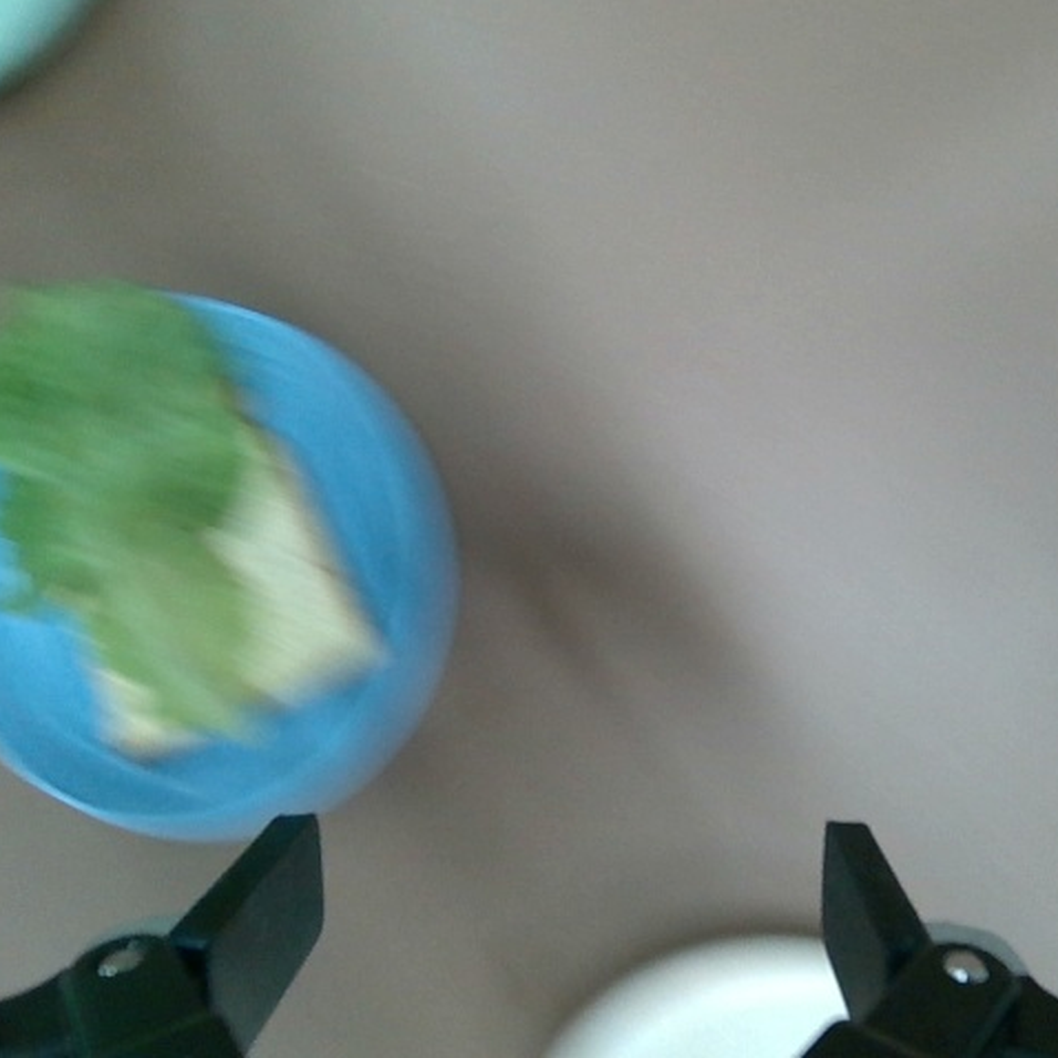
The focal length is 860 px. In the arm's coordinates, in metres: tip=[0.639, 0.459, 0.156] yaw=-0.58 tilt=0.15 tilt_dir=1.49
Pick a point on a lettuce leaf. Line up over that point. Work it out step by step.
Lettuce leaf: pixel (96, 395)
Spot straight below the gripper: (635, 693)
Gap right in the picture ≈ -0.185 m
Gap up in the picture ≈ 0.112 m
Picture right, in the arm's axes = (cos(yaw), sin(yaw)) = (cos(-0.58), sin(-0.58)) = (0.836, -0.548)
Picture up, in the arm's axes = (-sin(yaw), cos(yaw)) = (0.548, 0.836)
Move = gap right * picture right + gap up * picture up = -0.185 * (0.836, -0.548) + 0.112 * (0.548, 0.836) = (-0.093, 0.195) m
Goal = tip + move = (0.639, 0.459) + (-0.093, 0.195) = (0.546, 0.654) m
Length of the move = sqrt((-0.093)^2 + 0.195^2) = 0.216 m
Lined up before the move (within 0.02 m)? 0.216 >= 0.02, so no
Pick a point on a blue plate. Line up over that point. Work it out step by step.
Blue plate: pixel (14, 669)
Spot straight below the gripper: (635, 693)
Gap right in the picture ≈ -0.237 m
Gap up in the picture ≈ 0.012 m
Picture right, in the arm's axes = (cos(yaw), sin(yaw)) = (cos(-0.58), sin(-0.58)) = (0.836, -0.548)
Picture up, in the arm's axes = (-sin(yaw), cos(yaw)) = (0.548, 0.836)
Move = gap right * picture right + gap up * picture up = -0.237 * (0.836, -0.548) + 0.012 * (0.548, 0.836) = (-0.192, 0.140) m
Goal = tip + move = (0.639, 0.459) + (-0.192, 0.140) = (0.447, 0.599) m
Length of the move = sqrt((-0.192)^2 + 0.140^2) = 0.238 m
Lined up before the move (within 0.02 m)? 0.238 >= 0.02, so no
